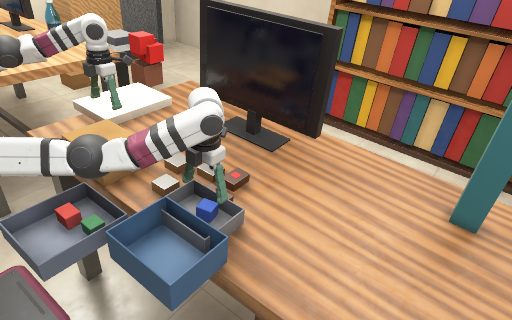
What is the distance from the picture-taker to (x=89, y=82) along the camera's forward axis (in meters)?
3.325

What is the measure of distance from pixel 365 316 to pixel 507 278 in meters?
0.388

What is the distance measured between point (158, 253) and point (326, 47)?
27.34 inches

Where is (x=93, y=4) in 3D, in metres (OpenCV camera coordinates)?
(-1.617, -1.548, 3.399)

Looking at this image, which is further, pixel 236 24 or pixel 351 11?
pixel 351 11

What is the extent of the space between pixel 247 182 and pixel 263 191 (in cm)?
6.1

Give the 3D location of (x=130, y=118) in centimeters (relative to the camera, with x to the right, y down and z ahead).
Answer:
(-47.3, -15.6, 128.7)

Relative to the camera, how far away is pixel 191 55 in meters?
4.445

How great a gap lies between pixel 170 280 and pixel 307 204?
430 mm

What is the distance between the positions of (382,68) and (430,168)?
2.784 ft

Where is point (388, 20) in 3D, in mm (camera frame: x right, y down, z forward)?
(964, -1015, 2486)

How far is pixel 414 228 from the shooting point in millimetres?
918

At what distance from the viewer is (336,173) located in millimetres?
1107

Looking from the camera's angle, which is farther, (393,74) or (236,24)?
(393,74)

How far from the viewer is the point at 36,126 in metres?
2.621

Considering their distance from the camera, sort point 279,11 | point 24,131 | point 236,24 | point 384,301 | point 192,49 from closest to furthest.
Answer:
1. point 384,301
2. point 236,24
3. point 24,131
4. point 279,11
5. point 192,49

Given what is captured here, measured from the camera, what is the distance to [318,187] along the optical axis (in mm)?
1035

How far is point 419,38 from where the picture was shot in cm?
240.4

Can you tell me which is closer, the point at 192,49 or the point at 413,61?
the point at 413,61

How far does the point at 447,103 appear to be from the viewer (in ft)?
8.042

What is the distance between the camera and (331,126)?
3059mm

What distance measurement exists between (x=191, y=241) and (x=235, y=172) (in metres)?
0.285

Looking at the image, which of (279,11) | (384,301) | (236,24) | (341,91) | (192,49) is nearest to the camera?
(384,301)
